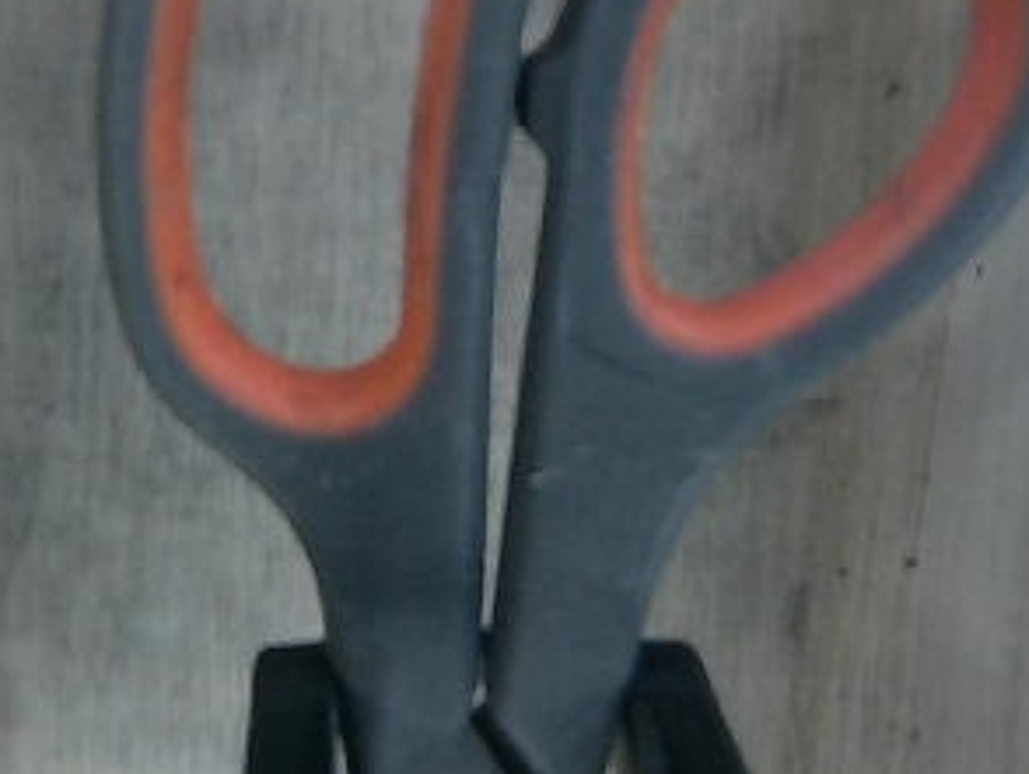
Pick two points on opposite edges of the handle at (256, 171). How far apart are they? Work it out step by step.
Physical span ≈ 3.1 cm
Opposite edges: (102, 152), (495, 201)
Span in pixels = √((495 - 102)² + (201 - 152)²) = 396 px
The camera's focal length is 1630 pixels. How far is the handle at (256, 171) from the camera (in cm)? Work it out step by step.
Depth = focal length × physical span / span in pixels = 1630 × 3.1 / 396 = 12.8 cm
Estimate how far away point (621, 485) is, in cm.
13.0
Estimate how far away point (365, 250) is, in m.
0.197
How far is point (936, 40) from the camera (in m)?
0.199
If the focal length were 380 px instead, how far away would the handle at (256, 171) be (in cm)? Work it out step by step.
Depth = focal length × physical span / span in pixels = 380 × 3.1 / 396 = 3.0 cm
